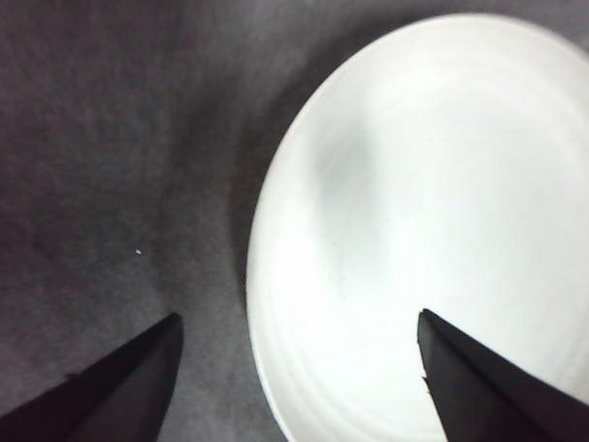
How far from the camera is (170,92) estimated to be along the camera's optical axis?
0.526ft

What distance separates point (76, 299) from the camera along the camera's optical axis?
153 mm

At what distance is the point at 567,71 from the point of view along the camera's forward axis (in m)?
0.19

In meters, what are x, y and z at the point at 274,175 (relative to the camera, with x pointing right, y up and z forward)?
(-0.007, 0.015, 0.148)

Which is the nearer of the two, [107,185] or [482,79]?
[107,185]

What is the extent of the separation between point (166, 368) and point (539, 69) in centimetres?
19.0

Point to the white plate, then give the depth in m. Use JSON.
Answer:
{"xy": [438, 227], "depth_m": 0.189}

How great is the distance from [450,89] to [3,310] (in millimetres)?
188

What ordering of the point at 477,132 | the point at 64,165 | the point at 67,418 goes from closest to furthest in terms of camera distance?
the point at 67,418
the point at 64,165
the point at 477,132

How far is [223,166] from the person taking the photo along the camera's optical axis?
0.547ft

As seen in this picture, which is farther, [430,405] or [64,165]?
[430,405]

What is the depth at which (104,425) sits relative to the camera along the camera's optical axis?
0.08 m

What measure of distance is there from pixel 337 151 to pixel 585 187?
0.444 ft

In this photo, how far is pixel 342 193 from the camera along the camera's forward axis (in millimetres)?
176

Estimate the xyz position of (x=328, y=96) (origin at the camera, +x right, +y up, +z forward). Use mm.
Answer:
(12, 44, 155)

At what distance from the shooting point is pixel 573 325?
215 millimetres

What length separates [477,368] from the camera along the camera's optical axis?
0.09m

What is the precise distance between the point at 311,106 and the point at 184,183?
2.15 inches
